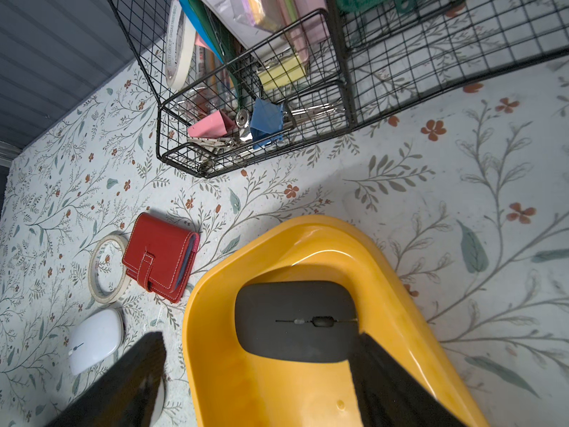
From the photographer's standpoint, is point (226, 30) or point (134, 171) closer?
point (226, 30)

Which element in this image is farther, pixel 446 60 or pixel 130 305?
pixel 130 305

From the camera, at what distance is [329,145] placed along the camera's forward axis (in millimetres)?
239

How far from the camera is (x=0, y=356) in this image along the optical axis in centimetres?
40.5

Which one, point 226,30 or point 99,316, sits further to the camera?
point 99,316

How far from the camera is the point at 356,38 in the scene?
0.246 metres

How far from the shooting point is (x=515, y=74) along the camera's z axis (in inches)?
7.73

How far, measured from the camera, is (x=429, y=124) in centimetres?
21.1

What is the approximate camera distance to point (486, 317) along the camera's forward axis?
0.582 feet

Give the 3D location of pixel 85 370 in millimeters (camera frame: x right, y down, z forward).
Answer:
(-282, 207, 311)

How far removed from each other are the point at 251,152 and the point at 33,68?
1.694ft

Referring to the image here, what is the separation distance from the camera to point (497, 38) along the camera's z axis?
0.667 feet

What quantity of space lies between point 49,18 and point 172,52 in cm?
32.4

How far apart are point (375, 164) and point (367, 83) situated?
0.075m

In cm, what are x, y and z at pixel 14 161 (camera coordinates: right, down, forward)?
(-72.1, -13.0, 55.5)

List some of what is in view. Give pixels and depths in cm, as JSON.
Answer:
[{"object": "black mouse", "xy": [293, 321], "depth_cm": 19.7}]

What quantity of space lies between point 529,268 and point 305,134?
0.190m

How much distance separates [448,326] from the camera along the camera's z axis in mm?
183
